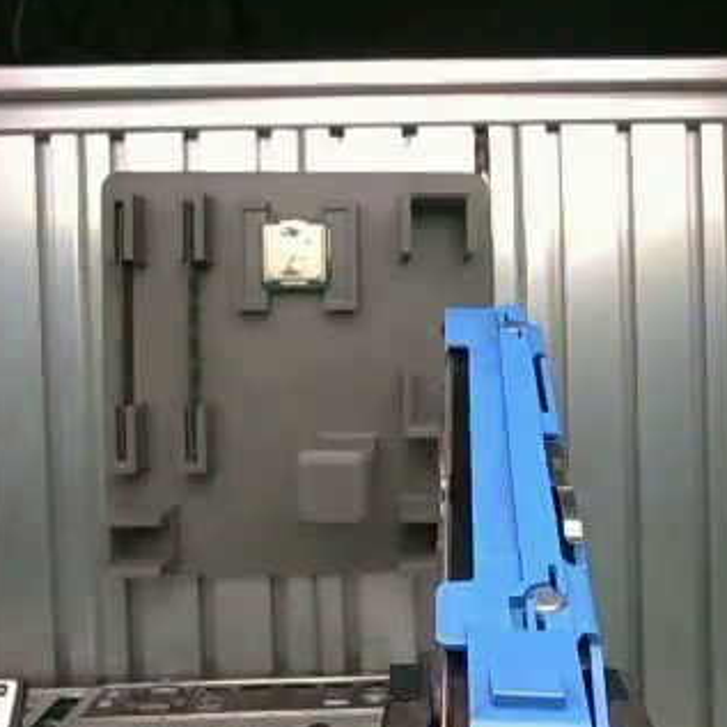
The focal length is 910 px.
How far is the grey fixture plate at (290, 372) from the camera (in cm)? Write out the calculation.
Actual size ≈ 21.8 cm
Edge pixels: (298, 173), (298, 574)
Size in pixels = 574 - 173 = 401 px
Depth = focal length × actual size / size in pixels = 910 × 21.8 / 401 = 49.5 cm
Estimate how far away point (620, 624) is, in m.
0.51
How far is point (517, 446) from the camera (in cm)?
17.7
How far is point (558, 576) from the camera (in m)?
0.14
